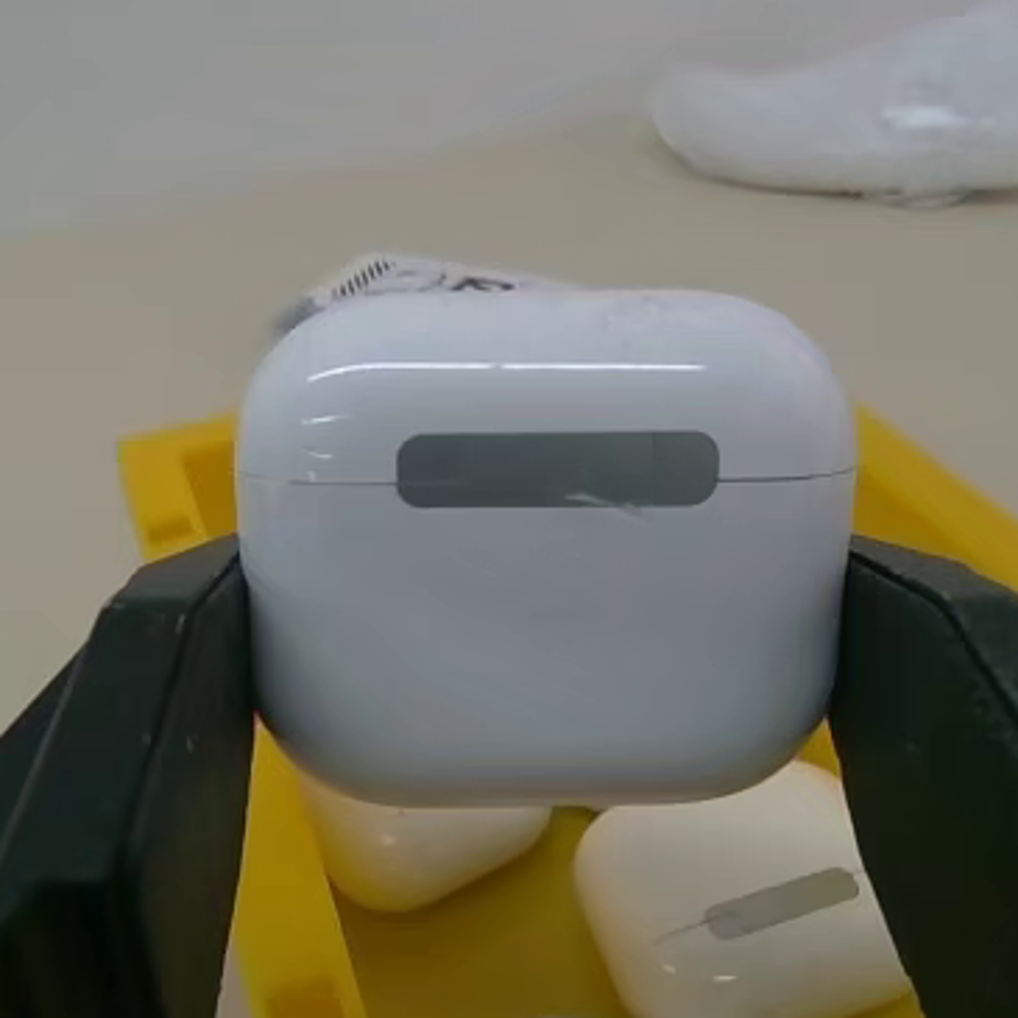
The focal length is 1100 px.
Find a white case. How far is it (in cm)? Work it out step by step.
Location: (545, 522)
Endpoints: (244, 549), (846, 549)
Size in the image = 846 - 244 = 602 px
True size ≈ 4.8 cm
Distance from the camera = focal length × true size / size in the image = 1100 × 4.8 / 602 = 8.8 cm
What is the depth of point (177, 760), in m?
0.070
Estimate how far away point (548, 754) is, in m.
0.089
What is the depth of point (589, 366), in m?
0.083
